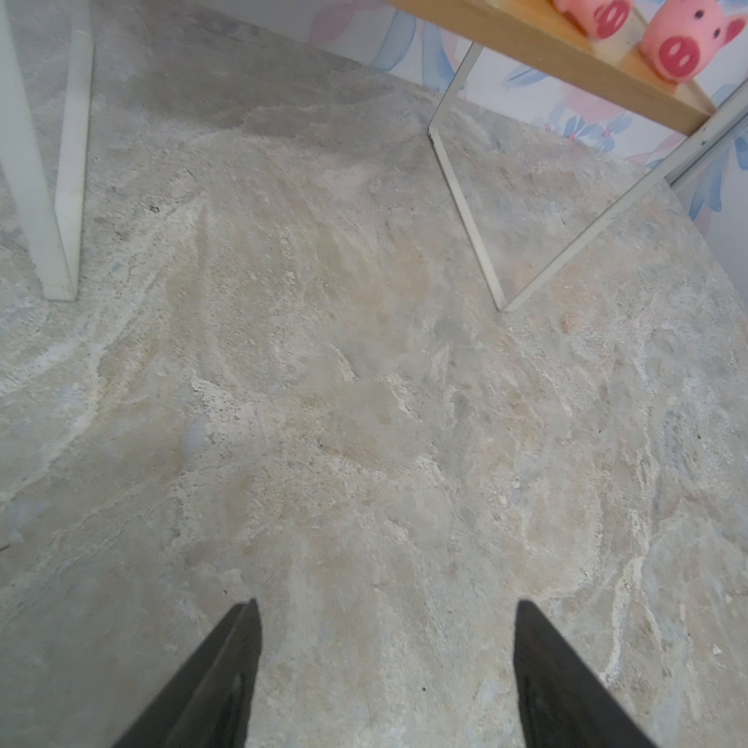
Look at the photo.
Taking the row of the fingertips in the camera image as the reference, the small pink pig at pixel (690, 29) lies above it.
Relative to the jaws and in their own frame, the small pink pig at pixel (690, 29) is 0.13 meters right, 0.13 meters up and 0.16 meters forward.
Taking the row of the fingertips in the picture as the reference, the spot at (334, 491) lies above it.
